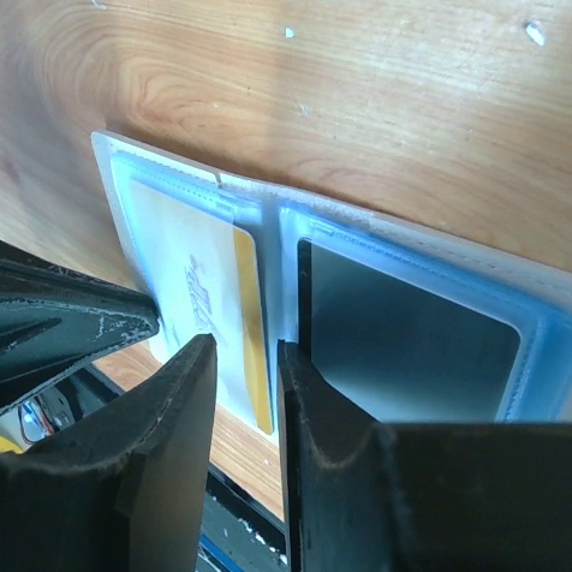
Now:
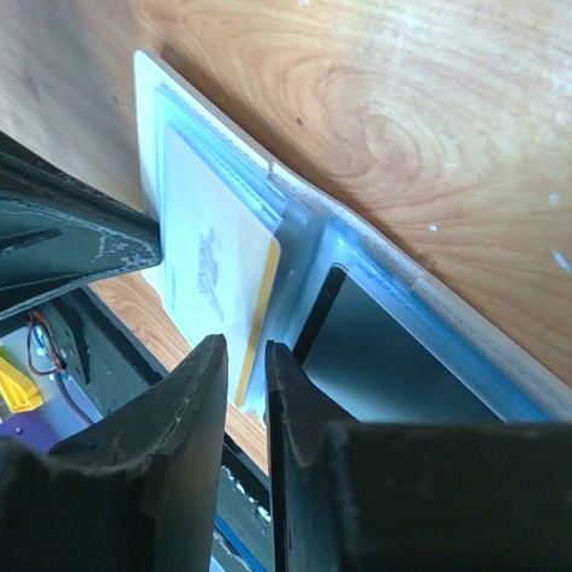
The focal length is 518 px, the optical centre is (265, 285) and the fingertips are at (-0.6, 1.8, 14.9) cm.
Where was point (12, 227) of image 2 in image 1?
[14, 323]
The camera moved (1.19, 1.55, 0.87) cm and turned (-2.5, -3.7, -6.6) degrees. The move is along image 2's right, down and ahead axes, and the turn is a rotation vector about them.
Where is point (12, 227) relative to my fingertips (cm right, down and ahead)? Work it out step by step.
Same point in image 1: (14, 323)
Lens distortion: small
With the camera's turn undone = (14, 323) rotated by (2.5, 3.7, 6.6) degrees = (53, 273)
Shift in y = 273 - 227 = 46 px
Pixels from centre = 273 - 285 = -12 px
Depth = (focal length · move down - pixels from centre · move ahead) / shift = (518 · 1.55 - (-12) · 0.87) / 46 = (802.9 - (-10.44)) / 46 = 813.34 / 46 = 17.7 cm
Right of the camera = (x - centre x) · depth / focal length = (12 - 265) · 17.7 / 518 = -8.6 cm
Down from the camera = (y - centre y) · depth / focal length = (227 - 285) · 17.7 / 518 = -2.0 cm
From the fingertips = (right, down, depth) - fingertips = (-8.6, -2.0, 17.7) - (-0.6, 1.8, 14.9) = (-8.0, -3.8, 2.8) cm
Would closing now pinch that exact spot? no
